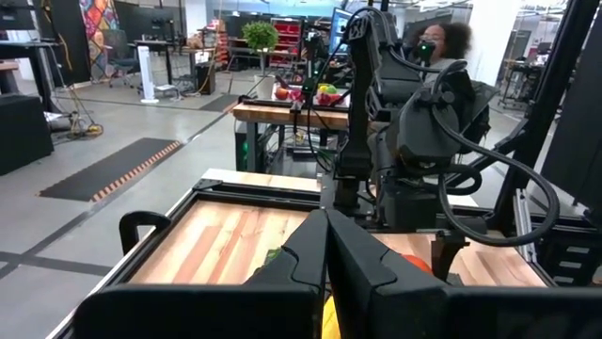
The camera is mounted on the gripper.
Operator: Give me the range from the camera to the spot at pixel (x=178, y=164). Round it.
Robot: About 298 cm
Operator: I'd like the distance from the camera to the spot at pixel (x=396, y=272). Round it.
Robot: About 6 cm
Operator: does the spot at pixel (x=146, y=144) sit closer to the lens than the spot at pixel (x=365, y=312) does
Yes or no?
Robot: No
Operator: What's the depth to the spot at pixel (x=523, y=251)? Round it.
Robot: About 62 cm
Operator: distance from camera to the spot at pixel (x=55, y=217)? Round it.
Robot: About 208 cm
Operator: what is distance of the spot at pixel (x=517, y=40) to the camera
Round it.
Robot: About 463 cm
Operator: In the actual world, the spot at pixel (x=523, y=251) is how far from the spot at pixel (x=55, y=217)? Round it.
Robot: About 261 cm
